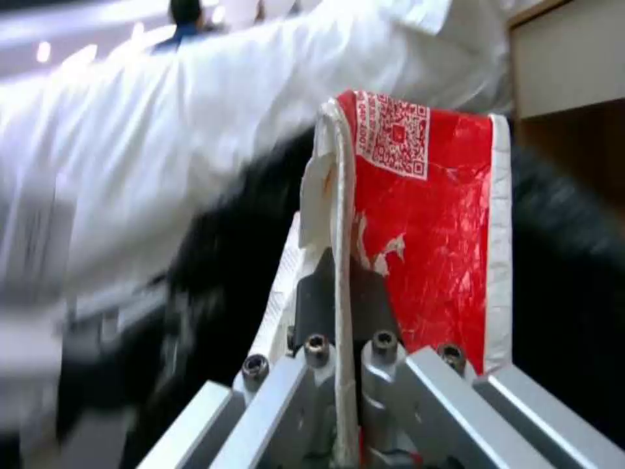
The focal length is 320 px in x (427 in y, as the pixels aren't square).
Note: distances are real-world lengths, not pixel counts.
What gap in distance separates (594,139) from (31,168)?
114.5cm

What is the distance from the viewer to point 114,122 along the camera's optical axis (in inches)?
17.69

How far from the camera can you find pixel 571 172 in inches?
30.09

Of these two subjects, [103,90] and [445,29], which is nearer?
[103,90]

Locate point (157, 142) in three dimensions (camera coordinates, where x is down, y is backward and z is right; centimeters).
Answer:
(-9.6, -46.6, -22.6)

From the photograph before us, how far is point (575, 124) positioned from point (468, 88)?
33.6 cm

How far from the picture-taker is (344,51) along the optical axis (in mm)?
571

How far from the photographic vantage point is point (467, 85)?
25.67 inches

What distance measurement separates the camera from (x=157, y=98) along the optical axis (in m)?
0.47

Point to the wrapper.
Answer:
[422, 227]

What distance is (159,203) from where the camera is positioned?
47.8 centimetres

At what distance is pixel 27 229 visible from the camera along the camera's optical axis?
0.42 meters

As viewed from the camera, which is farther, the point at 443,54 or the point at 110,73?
the point at 443,54

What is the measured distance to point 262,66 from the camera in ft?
1.73

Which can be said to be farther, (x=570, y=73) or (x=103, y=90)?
(x=570, y=73)

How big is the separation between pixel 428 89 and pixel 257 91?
33.7cm

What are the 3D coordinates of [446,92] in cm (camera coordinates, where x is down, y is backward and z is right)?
(-20.9, -64.2, 27.0)

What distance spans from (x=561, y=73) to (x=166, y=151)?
28.80 inches
